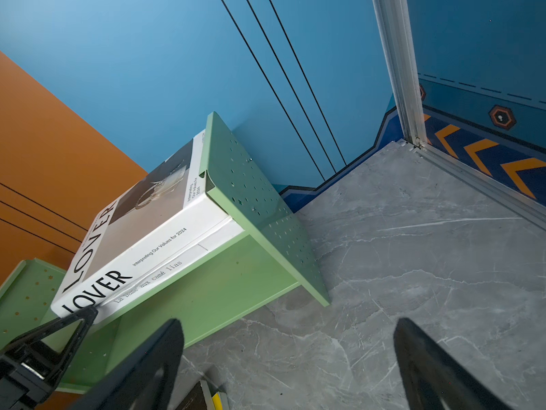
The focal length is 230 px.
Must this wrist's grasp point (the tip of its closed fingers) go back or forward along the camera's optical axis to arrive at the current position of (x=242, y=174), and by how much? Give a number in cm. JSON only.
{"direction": "forward", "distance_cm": 25.4}

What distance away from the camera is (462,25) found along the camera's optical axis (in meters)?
0.342

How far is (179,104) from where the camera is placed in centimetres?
46.4

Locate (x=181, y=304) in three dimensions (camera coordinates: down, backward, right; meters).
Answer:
(0.201, -0.520, -0.197)

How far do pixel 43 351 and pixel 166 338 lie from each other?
0.326m

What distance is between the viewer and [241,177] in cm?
34.0

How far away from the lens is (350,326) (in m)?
0.417

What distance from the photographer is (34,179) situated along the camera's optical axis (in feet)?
1.581

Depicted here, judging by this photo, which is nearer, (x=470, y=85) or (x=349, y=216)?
(x=470, y=85)

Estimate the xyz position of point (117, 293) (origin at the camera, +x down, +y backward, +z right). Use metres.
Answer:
(0.111, -0.327, -0.209)

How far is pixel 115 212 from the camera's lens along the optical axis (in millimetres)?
388

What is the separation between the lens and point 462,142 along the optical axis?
1.588 feet

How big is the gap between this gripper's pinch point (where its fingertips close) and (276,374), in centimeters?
43.2

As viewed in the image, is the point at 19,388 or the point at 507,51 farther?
the point at 507,51

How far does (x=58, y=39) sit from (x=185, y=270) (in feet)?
1.302

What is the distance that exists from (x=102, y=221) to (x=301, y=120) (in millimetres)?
435

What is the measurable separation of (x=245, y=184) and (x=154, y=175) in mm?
162

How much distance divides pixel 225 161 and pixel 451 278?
405mm

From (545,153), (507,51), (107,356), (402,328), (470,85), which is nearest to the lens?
(402,328)

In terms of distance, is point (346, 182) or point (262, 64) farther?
point (346, 182)

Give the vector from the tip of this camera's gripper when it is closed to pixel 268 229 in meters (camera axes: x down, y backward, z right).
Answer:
(-0.016, -0.238, -0.011)

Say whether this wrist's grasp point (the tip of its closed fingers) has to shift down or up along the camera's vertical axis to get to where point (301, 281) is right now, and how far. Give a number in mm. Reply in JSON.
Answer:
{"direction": "down", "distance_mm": 71}

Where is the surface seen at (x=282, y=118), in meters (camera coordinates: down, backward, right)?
(-0.188, -0.527, 0.022)

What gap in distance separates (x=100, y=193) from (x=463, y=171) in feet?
2.688

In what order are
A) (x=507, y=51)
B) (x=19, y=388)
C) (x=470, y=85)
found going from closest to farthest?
(x=19, y=388), (x=507, y=51), (x=470, y=85)

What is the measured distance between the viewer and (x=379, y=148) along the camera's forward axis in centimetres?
63.1

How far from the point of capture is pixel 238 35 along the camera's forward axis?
42.4cm
